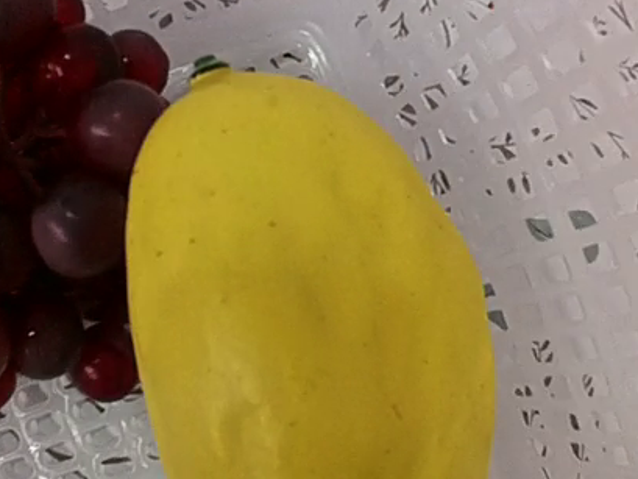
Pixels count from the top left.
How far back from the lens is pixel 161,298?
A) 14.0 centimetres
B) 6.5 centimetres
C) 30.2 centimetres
B) 6.5 centimetres
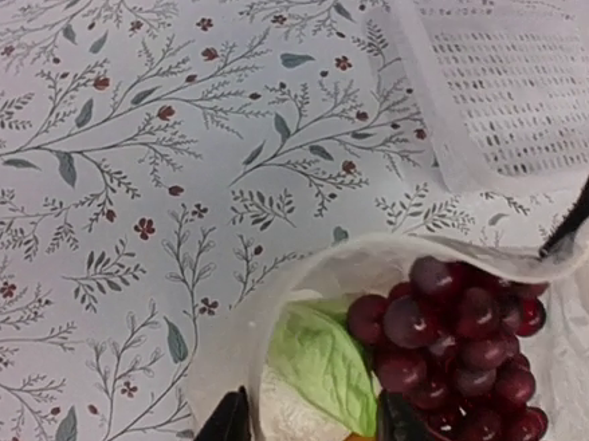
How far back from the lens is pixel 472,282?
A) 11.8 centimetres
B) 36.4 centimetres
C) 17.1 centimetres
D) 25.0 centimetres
C) 17.1 centimetres
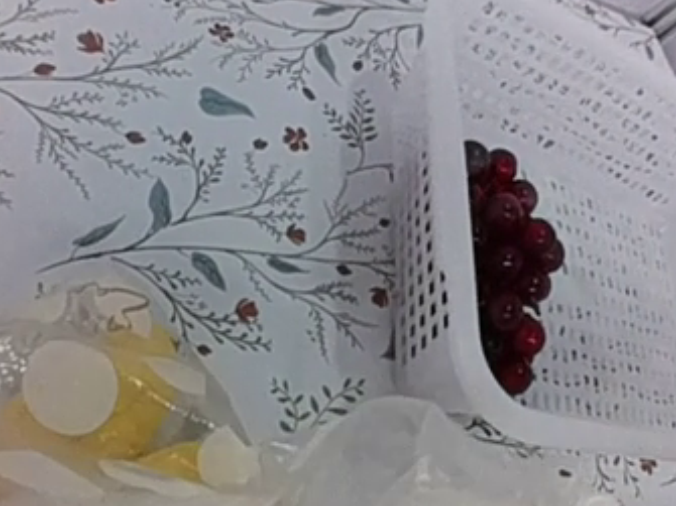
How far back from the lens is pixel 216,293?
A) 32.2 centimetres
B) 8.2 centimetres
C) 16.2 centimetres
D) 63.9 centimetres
A) 32.2 centimetres
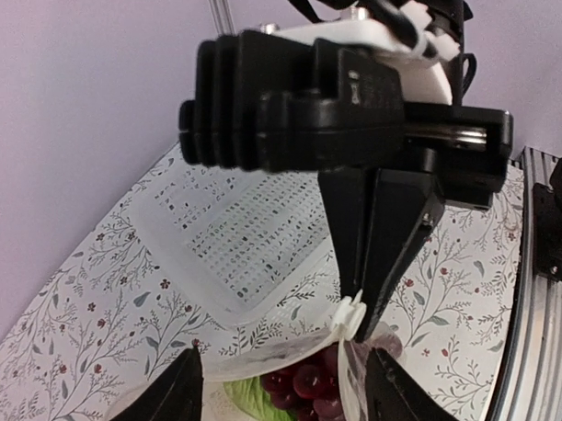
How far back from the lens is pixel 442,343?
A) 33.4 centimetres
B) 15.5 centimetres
A) 33.4 centimetres
